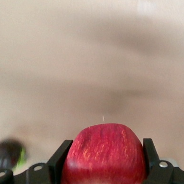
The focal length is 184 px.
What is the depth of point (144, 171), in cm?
12.5
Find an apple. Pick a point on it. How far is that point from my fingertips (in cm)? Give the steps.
Where the fingertips would meet: at (108, 147), depth ≈ 16.4 cm
Apple: at (104, 155), depth ≈ 12.1 cm
Ahead = object depth - fingertip depth = 12.1 - 16.4 = -4.3 cm
Right of the fingertips ≈ 0.0 cm
Down from the fingertips ≈ -1.1 cm
Straight-line distance = sqrt(ahead^2 + right^2 + down^2) = sqrt((-4.3)^2 + 0.0^2 + (-1.1)^2) = 4.4 cm
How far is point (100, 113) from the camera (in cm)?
32.9
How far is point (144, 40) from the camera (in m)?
0.272
